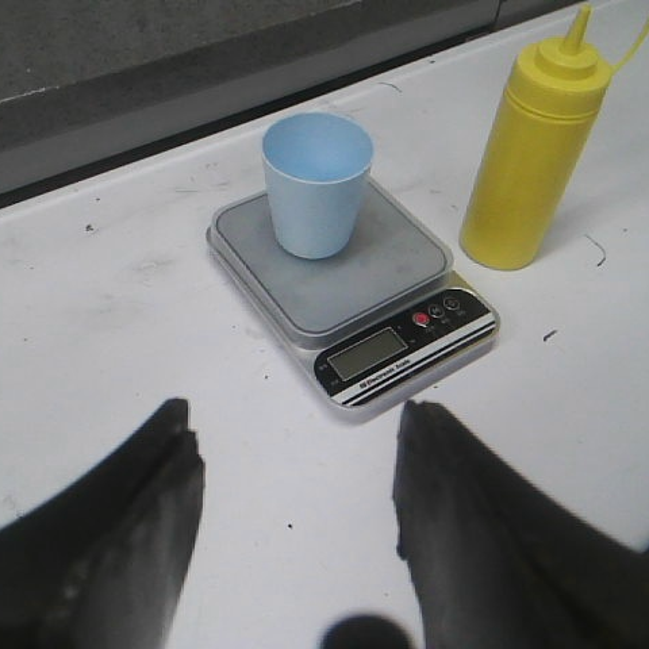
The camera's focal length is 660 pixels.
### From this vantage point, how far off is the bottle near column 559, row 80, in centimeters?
Around 41.5 cm.

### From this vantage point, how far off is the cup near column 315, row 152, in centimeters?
Around 46.4 cm.

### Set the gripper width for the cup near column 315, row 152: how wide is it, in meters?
I'd say 0.063 m.

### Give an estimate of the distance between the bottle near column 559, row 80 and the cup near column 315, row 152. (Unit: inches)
That's roughly 6.4 in.

